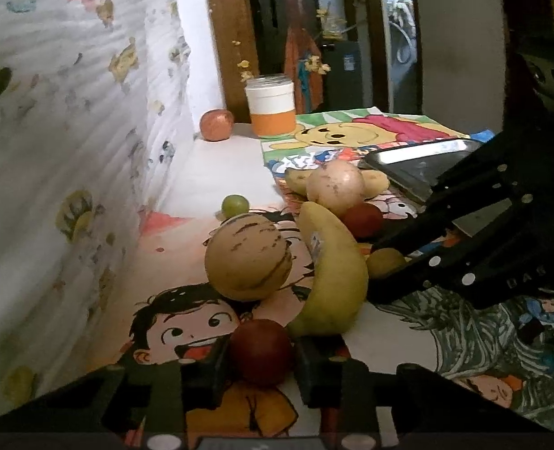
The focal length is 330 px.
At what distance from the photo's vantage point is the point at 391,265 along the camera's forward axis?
194 mm

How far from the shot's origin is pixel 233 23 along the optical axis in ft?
1.84

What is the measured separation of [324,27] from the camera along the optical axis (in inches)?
76.10

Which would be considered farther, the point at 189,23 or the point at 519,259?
the point at 189,23

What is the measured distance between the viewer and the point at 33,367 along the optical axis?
0.09m

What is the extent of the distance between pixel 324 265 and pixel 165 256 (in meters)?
0.14

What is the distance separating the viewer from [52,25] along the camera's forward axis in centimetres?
11.0

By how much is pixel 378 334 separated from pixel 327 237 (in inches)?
2.70

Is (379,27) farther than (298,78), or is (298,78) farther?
(379,27)

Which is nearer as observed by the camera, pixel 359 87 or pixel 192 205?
pixel 192 205

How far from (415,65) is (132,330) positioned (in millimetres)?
2744

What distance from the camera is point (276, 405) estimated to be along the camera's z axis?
138 mm

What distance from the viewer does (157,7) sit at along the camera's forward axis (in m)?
0.32

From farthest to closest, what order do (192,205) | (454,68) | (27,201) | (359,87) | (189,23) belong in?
(359,87) → (454,68) → (189,23) → (192,205) → (27,201)

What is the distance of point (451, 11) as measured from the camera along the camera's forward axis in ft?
3.64

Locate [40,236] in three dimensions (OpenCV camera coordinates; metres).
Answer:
(-0.089, 0.002, 0.103)

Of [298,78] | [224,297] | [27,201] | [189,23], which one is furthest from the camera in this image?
[298,78]

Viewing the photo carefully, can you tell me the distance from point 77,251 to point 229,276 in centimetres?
8.5

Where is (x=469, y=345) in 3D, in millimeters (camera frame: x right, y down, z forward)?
(109, 63, 154)

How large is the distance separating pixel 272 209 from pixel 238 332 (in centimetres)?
18.6

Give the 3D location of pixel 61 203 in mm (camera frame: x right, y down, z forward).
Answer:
(-92, -12, 121)

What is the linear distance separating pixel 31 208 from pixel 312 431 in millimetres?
149

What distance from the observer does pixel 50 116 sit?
0.12m
